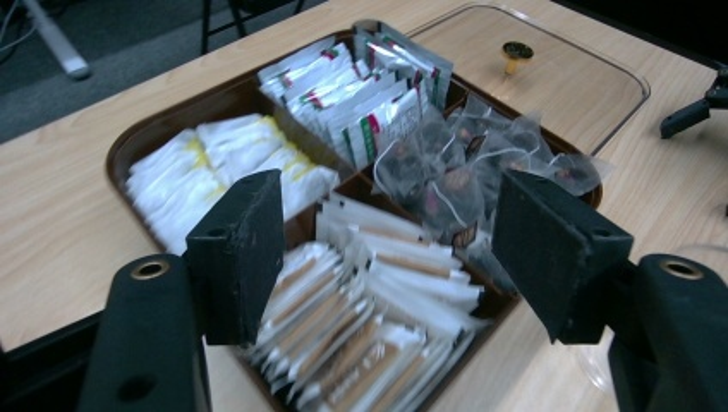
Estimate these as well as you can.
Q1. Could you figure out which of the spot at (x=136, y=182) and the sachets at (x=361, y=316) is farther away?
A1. The spot at (x=136, y=182)

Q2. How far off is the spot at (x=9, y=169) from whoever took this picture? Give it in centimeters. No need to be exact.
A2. Roughly 31 centimetres

